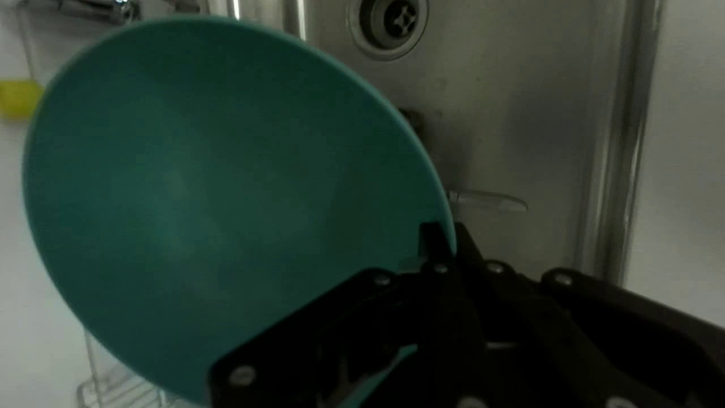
Point to a teal bowl, then give the depth in centimeters.
[227, 199], 22 cm
What's the distance from my viewpoint to the spot at pixel [92, 264]? Roughly is fine. Reply in plain English.
Depth: 20 cm.
